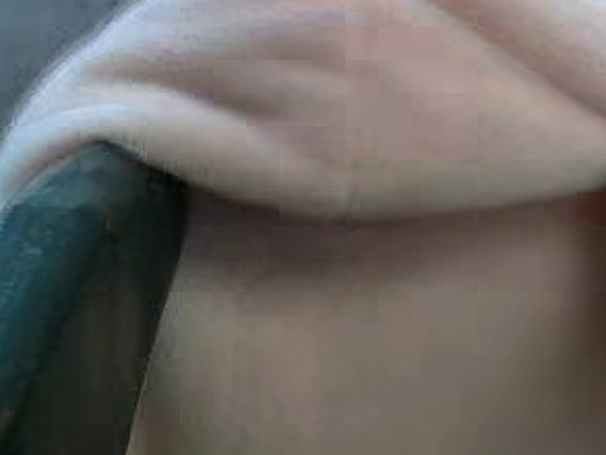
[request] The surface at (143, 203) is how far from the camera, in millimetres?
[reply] I'd estimate 86 mm.
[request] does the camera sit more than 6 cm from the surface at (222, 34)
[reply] Yes.
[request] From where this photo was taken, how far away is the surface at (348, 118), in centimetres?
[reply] Its depth is about 8.4 cm.
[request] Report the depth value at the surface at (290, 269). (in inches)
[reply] Its depth is about 3.8 in.
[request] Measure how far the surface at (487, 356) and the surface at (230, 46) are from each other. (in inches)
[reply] About 1.8 in, straight-line.
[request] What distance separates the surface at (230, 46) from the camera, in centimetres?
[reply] It's 8.6 cm away.
